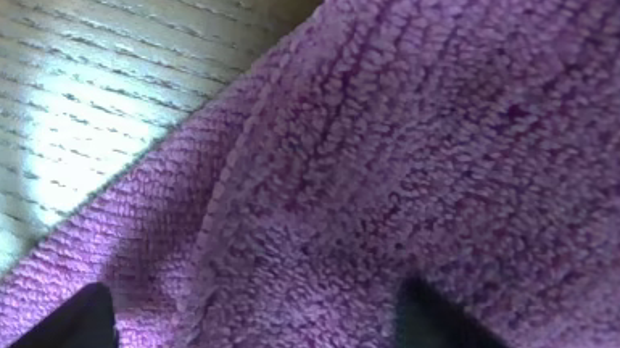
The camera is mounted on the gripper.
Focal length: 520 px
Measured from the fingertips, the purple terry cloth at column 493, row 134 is 5.4 cm away.
